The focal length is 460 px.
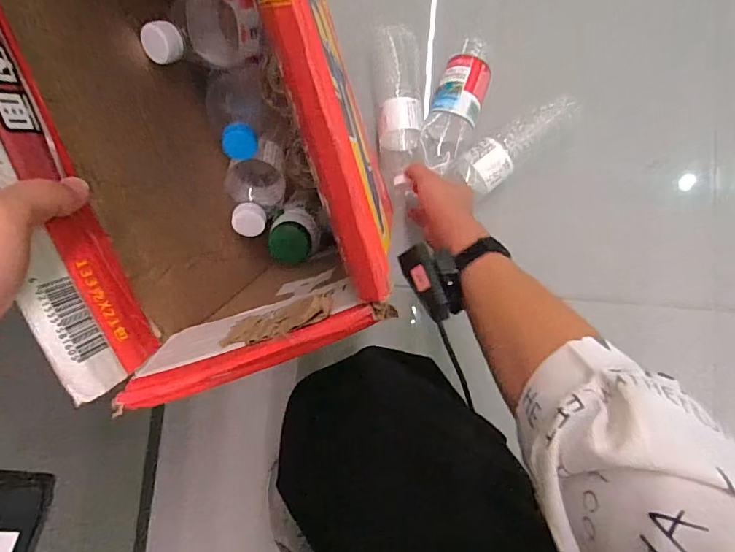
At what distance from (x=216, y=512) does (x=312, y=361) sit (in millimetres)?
236

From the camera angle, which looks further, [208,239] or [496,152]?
[496,152]

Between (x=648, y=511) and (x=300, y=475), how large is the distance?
0.290m

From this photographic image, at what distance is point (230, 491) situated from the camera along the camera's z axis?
0.619m

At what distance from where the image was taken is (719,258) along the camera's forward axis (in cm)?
62.7

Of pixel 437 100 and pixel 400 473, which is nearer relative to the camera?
pixel 400 473

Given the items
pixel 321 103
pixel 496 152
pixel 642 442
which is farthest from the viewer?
pixel 496 152

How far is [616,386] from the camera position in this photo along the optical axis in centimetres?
25.8

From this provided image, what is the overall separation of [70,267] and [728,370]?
76.8 cm

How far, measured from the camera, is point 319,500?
1.328 ft

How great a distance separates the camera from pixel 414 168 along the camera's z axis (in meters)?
0.566

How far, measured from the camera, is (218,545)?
607 millimetres

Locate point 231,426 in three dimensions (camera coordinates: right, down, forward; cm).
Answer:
(-18.4, 20.2, 62.7)

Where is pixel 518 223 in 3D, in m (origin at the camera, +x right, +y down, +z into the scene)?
(0.230, -0.079, 0.706)

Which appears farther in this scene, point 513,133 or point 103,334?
point 513,133

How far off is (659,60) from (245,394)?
2.221 ft

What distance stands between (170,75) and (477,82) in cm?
38.0

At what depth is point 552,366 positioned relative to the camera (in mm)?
306

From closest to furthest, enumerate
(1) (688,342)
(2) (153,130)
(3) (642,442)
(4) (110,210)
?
(3) (642,442), (4) (110,210), (2) (153,130), (1) (688,342)

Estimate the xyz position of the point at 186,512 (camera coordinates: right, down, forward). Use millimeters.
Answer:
(-242, 314, 618)

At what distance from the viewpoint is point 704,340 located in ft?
2.175

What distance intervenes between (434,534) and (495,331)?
17.5cm

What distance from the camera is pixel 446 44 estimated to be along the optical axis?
0.731 meters
